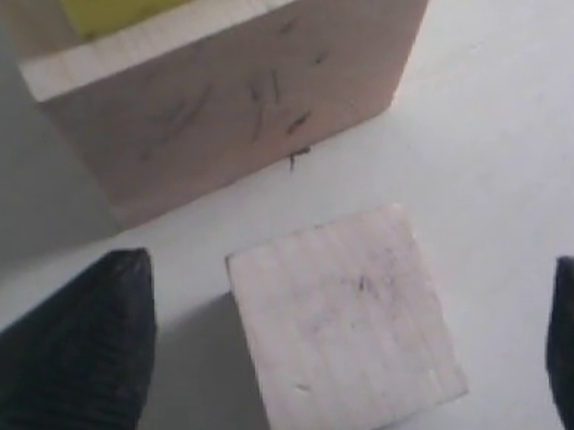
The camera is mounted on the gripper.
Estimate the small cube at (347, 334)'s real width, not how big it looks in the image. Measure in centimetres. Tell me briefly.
Looks like 3.7 centimetres.

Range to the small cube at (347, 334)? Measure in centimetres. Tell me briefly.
Roughly 14.1 centimetres from the viewpoint.

